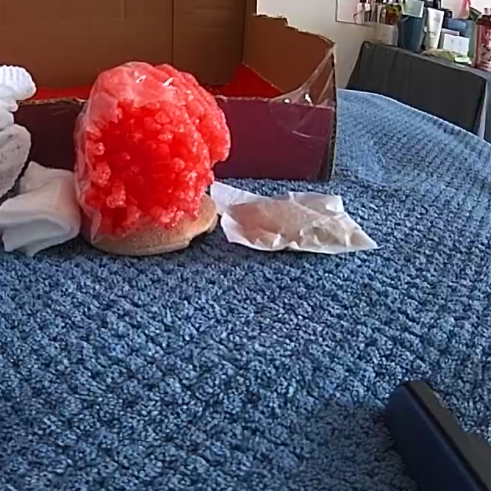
> After flipping this image so left swaps with right, is the red knitted ball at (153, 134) on the right or left?
right
> Which border of the frame, left or right, lies furthest from the cardboard box at (66, 17)?
right
